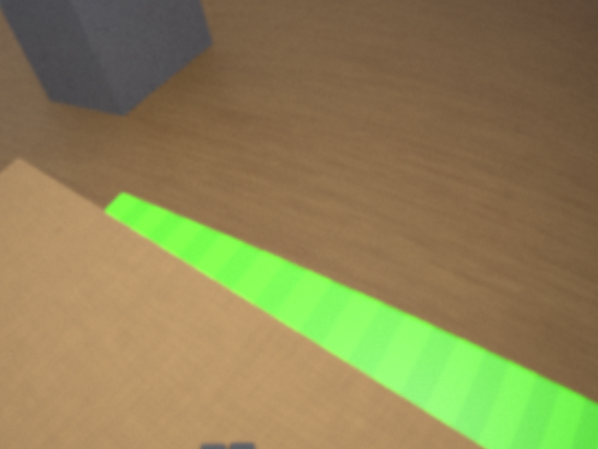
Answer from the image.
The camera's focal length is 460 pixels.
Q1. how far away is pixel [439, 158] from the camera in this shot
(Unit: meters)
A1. It's 1.233 meters away.

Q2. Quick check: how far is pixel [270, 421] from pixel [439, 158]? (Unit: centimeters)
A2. About 116.9 centimeters apart.

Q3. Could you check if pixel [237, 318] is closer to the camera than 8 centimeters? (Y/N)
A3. N

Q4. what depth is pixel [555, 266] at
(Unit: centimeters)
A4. Around 97.2 centimeters.

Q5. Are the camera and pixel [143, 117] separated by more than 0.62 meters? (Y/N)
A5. Y

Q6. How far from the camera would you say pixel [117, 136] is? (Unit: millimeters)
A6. Roughly 1470 millimeters.

